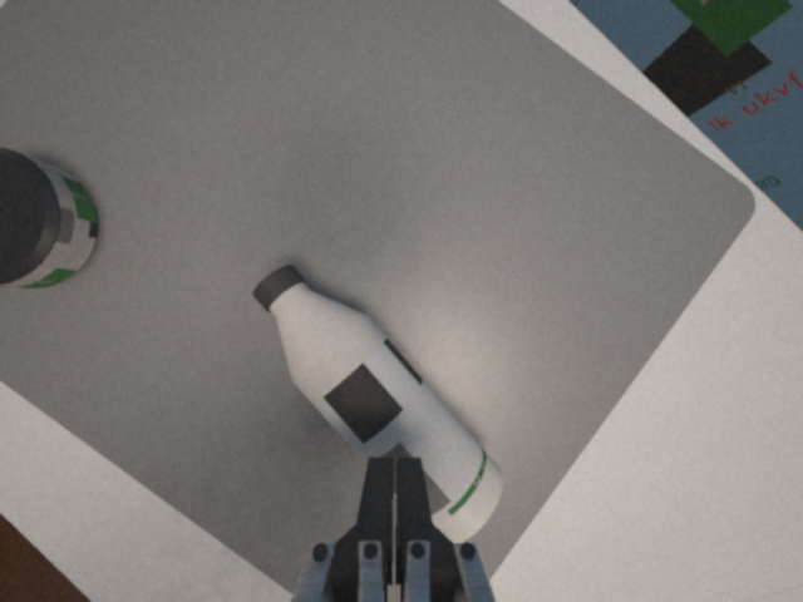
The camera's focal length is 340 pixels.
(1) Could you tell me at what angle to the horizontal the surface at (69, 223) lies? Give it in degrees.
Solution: 90°
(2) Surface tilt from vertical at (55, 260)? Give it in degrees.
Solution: 0°
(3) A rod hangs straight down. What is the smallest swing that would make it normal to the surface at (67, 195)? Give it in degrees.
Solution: 90°
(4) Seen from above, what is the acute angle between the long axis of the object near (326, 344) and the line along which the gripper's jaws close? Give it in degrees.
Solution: 49°
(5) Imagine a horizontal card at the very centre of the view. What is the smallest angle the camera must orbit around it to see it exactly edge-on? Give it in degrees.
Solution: 89°
